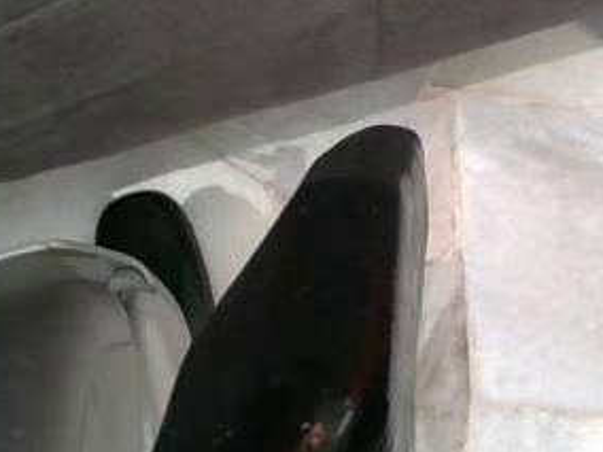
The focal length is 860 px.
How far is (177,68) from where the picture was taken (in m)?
0.295

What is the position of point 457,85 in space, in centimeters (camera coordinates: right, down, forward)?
(11.8, -10.8, 63.0)

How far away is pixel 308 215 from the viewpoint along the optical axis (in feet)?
0.244

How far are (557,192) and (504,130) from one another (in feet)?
0.213

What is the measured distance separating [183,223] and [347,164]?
560 mm

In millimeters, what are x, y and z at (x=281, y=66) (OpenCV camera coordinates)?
(-7, -60, 318)

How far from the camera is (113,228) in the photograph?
63.0 cm

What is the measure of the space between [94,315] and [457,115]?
0.405 metres

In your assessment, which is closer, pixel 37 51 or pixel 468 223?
pixel 37 51

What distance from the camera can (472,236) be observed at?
0.642 meters

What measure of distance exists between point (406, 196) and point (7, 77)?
222 mm

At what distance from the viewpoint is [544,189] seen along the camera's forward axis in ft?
2.114

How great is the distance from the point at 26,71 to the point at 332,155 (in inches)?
8.23

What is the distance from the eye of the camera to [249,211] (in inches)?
25.02

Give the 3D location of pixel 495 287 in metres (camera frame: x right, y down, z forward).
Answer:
(0.149, 0.046, 0.647)

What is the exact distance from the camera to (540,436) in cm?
66.1

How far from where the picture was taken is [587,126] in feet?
2.110

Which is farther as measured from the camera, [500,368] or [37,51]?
[500,368]

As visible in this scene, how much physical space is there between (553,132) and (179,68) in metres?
0.420

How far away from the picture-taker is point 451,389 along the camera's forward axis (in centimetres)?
65.1
